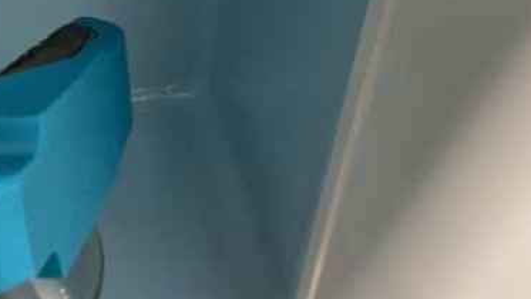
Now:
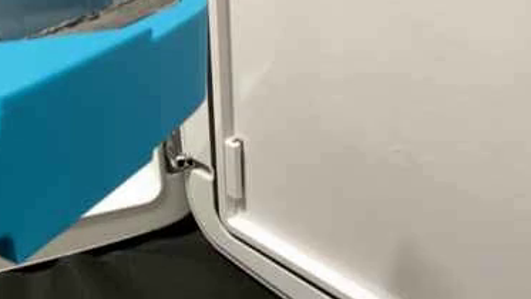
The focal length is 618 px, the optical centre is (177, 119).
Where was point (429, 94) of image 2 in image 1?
out of view
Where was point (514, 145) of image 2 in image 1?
out of view
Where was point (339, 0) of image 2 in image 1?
out of view
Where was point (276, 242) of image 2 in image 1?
out of view
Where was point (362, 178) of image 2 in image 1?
out of view
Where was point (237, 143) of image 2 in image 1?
out of view
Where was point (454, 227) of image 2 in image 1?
out of view
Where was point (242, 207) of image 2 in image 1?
out of view
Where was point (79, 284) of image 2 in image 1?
out of view
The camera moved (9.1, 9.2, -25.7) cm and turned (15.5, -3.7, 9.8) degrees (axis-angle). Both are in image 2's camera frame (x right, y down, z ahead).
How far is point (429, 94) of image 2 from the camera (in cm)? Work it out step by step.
In image 1: out of view, so can't triangulate
Depth by eye: about 22.6 cm
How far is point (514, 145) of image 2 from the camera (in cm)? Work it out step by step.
In image 1: out of view, so can't triangulate
Depth by eye: about 20.8 cm
